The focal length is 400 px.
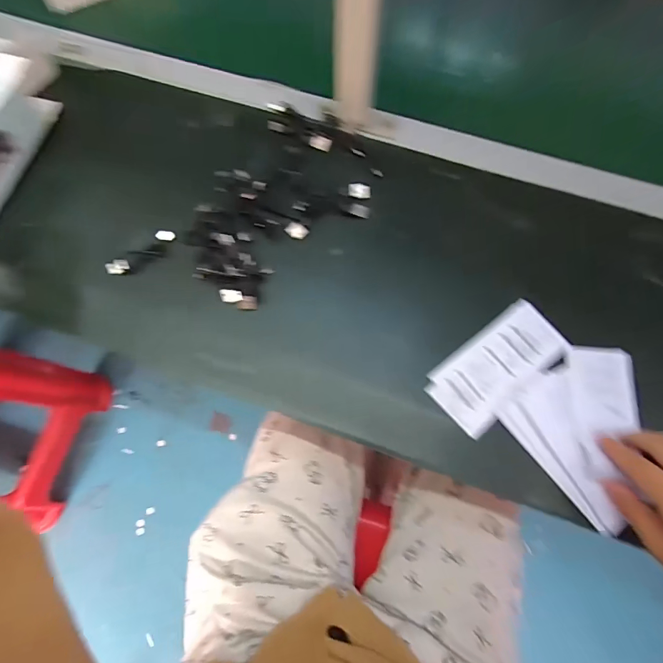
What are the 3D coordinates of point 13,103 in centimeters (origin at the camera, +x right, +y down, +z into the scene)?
(-32.0, -22.9, 40.2)

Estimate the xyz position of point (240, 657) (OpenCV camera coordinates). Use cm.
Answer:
(-9.2, 32.8, 40.3)

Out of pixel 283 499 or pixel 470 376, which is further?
pixel 283 499

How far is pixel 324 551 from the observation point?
45.6 centimetres

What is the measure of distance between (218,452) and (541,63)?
1.462m

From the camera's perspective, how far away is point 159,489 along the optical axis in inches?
41.25

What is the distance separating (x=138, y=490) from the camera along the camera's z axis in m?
1.044

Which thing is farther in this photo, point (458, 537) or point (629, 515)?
point (458, 537)

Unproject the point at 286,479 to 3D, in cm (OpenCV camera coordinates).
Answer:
(-5.2, 17.1, 46.5)

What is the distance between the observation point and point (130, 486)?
1044 millimetres

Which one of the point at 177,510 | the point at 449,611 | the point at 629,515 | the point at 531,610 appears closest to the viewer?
the point at 629,515

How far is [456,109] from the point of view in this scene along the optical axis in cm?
143.4

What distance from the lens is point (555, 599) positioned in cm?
110.2

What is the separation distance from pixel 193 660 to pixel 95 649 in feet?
2.403

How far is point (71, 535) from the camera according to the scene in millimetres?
984

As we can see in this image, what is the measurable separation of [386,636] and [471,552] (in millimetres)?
128

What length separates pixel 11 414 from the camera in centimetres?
109.8

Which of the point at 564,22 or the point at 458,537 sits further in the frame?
the point at 564,22

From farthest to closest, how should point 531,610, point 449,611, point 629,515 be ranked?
point 531,610
point 449,611
point 629,515

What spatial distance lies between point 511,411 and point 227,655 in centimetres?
37.4

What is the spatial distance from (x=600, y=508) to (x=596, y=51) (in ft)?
4.152

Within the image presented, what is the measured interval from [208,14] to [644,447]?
2.453 feet

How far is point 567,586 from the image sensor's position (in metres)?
1.076
